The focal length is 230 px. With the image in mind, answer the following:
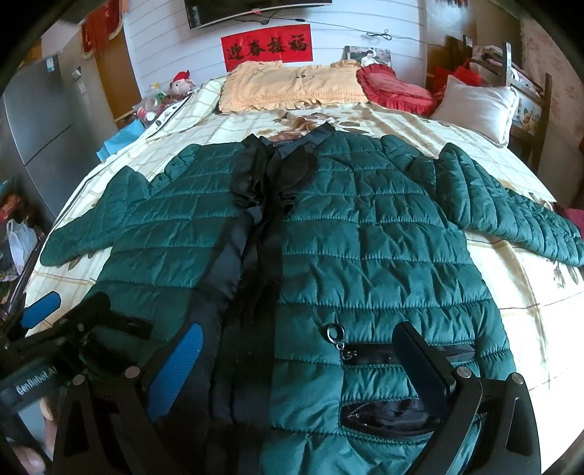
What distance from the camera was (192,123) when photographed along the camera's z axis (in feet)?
2.511

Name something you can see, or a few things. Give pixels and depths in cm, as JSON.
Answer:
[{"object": "green quilted jacket", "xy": [365, 249], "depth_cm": 19.2}]

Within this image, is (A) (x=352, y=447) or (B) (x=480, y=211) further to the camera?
(B) (x=480, y=211)

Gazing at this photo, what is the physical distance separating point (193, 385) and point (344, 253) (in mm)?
159

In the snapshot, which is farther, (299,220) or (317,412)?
(299,220)

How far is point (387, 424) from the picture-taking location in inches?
4.10

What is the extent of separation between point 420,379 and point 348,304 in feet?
0.293

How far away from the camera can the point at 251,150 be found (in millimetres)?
330

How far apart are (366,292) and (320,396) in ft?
0.271

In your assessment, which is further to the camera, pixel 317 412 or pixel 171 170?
pixel 171 170

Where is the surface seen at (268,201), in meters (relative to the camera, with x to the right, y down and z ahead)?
(-0.028, -0.064, 0.241)

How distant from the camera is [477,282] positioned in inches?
6.02

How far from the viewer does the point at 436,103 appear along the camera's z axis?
66.9 cm

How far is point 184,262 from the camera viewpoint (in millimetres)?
197

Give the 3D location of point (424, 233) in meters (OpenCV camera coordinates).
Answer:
(0.128, -0.026, 0.195)

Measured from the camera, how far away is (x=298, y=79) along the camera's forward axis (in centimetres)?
75.9

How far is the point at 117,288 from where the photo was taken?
0.193 m

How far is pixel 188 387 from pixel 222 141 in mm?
512
